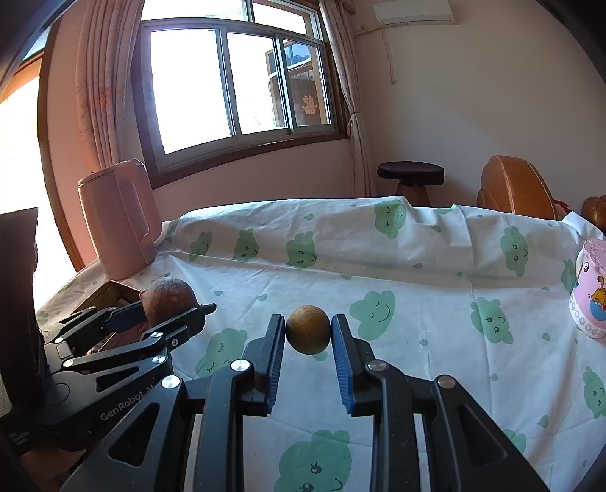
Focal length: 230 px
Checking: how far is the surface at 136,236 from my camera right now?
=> approx. 359 millimetres
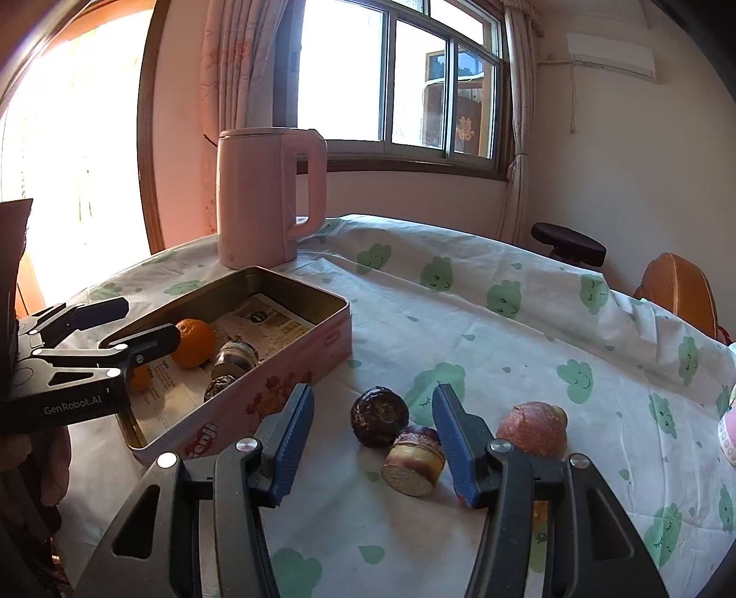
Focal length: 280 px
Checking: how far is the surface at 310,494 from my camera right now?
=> approx. 138 millimetres
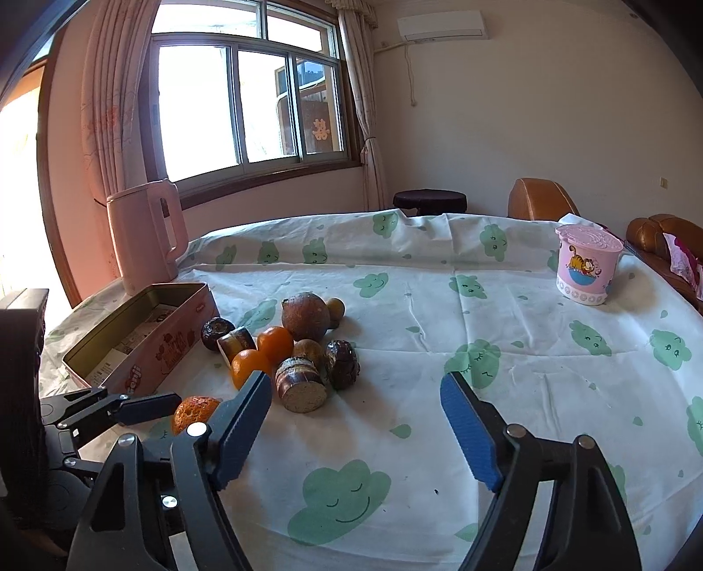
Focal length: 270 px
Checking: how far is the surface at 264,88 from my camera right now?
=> approx. 1315 millimetres
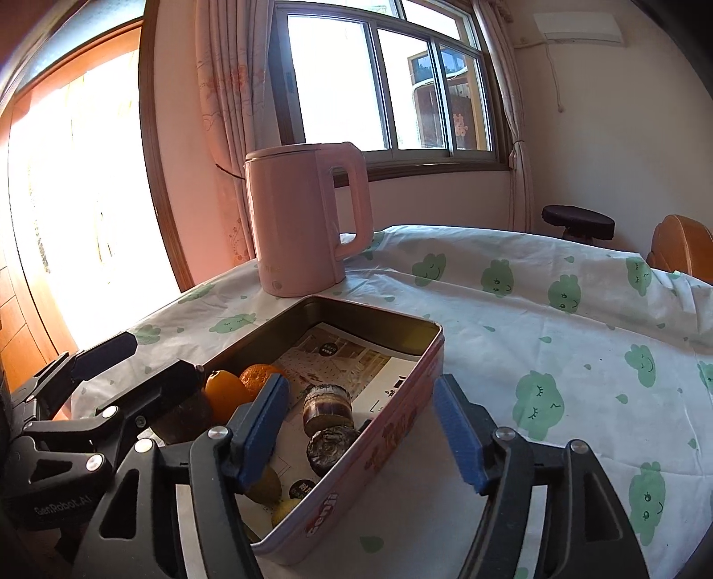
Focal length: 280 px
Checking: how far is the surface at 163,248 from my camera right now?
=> approx. 855 millimetres
